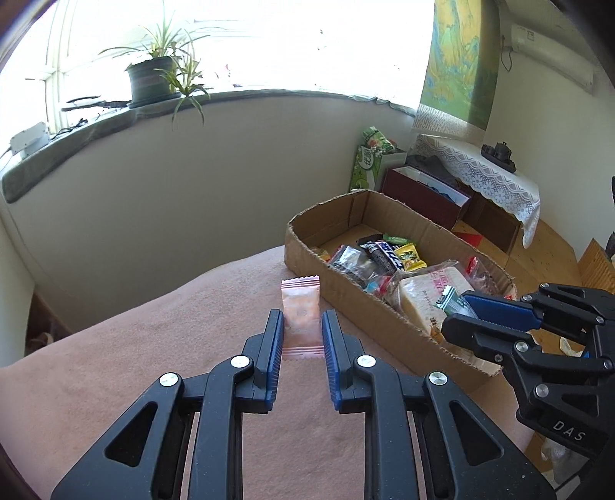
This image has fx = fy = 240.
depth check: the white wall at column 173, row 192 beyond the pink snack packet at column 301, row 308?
Yep
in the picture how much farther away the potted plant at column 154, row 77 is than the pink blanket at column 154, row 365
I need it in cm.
The gap is 15.6 cm.
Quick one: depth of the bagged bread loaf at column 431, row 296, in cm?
Looks like 20.3 cm.
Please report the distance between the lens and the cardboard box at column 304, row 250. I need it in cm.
Estimated at 22.7 cm.
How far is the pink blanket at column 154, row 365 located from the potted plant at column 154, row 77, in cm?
approx 55.9 cm
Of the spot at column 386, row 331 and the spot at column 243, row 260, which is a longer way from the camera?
I think the spot at column 243, row 260.
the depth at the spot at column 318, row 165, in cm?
76.2 cm or so.
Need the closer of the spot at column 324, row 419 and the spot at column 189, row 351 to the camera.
Should be the spot at column 324, row 419.
